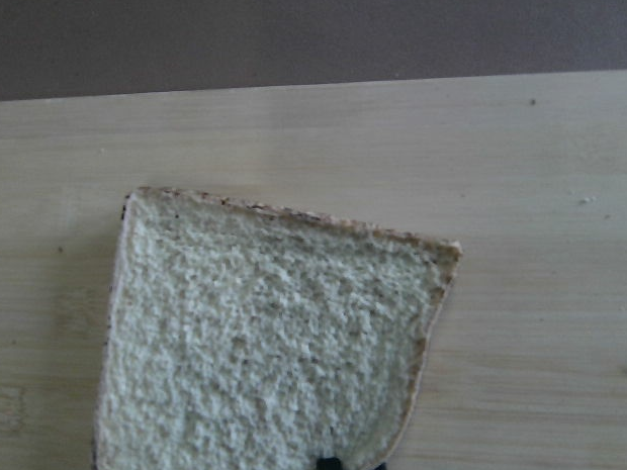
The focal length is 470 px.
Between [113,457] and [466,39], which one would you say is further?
[466,39]

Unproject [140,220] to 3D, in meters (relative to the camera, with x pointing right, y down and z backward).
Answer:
(-0.058, -0.005, -0.156)

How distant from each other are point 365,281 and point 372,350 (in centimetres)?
2.2

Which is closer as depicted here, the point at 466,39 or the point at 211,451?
the point at 211,451

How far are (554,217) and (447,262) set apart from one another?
40 millimetres

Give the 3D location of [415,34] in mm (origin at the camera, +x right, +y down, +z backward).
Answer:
(38, -75, -174)

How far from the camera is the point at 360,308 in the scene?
0.149 metres

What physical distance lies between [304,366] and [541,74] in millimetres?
126

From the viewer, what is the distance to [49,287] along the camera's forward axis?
0.562 ft

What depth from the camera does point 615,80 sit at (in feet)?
0.510

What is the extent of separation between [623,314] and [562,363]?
0.081 ft

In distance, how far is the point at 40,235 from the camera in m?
0.173

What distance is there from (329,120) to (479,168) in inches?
2.14

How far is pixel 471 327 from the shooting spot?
154 millimetres

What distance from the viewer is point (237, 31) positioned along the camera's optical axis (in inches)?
7.20

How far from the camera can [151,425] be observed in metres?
0.151

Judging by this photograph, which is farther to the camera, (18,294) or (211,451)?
(18,294)

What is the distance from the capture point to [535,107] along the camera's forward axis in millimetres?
158

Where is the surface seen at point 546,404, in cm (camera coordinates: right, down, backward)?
(7.5, 5.5, -15.0)

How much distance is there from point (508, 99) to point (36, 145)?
0.173 meters

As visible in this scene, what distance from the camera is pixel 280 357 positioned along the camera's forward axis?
0.150 metres
